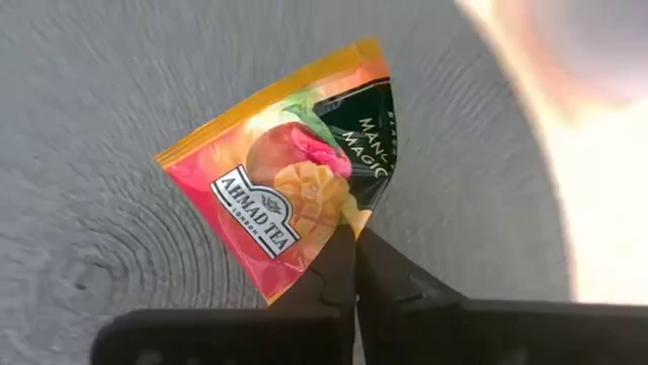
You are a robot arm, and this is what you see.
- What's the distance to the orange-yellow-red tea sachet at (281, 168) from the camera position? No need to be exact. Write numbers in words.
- ten centimetres
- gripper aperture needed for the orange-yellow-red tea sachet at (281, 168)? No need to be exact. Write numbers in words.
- seven centimetres
